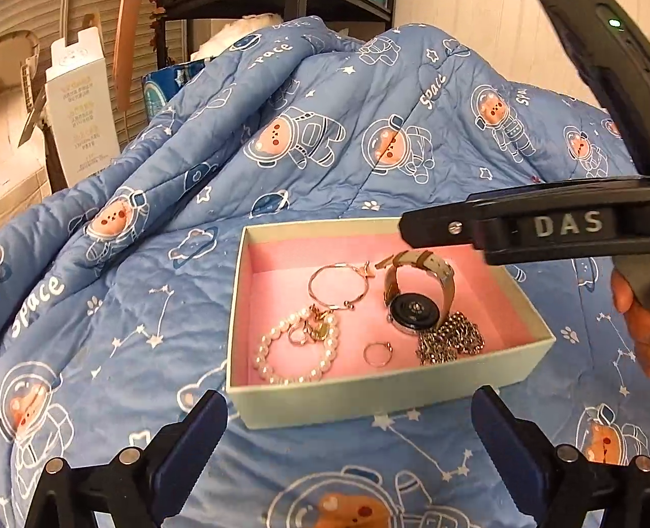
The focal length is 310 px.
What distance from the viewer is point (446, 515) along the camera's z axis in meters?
0.115

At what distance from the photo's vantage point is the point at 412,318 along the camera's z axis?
22.6 cm

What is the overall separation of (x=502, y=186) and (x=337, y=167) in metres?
0.252

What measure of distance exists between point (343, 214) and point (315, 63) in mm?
240

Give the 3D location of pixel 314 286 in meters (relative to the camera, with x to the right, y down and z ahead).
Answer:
(-0.009, 0.019, 0.265)

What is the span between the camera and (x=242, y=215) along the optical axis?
35.8 cm

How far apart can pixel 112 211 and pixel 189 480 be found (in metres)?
0.287

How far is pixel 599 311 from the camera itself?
239 millimetres

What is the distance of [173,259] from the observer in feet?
0.928

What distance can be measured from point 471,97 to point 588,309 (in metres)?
0.338

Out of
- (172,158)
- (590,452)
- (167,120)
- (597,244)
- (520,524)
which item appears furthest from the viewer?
(167,120)

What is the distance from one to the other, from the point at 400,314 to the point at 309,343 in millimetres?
73

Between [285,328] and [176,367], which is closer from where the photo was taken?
[176,367]

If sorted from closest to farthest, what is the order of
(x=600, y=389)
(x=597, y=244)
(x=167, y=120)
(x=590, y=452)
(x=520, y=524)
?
(x=597, y=244), (x=520, y=524), (x=590, y=452), (x=600, y=389), (x=167, y=120)

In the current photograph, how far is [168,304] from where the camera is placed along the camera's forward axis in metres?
0.235

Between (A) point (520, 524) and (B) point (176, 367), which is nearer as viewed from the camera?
(A) point (520, 524)

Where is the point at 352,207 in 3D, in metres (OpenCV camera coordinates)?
(0.033, -0.068, 0.371)

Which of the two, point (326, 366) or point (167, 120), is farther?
point (167, 120)

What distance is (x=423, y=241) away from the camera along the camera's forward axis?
0.466 feet

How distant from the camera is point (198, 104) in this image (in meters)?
0.387

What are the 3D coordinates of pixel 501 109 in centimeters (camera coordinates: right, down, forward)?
(26.3, -25.0, 38.4)

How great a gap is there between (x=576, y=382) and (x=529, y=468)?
20.0 cm

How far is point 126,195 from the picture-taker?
27.1cm
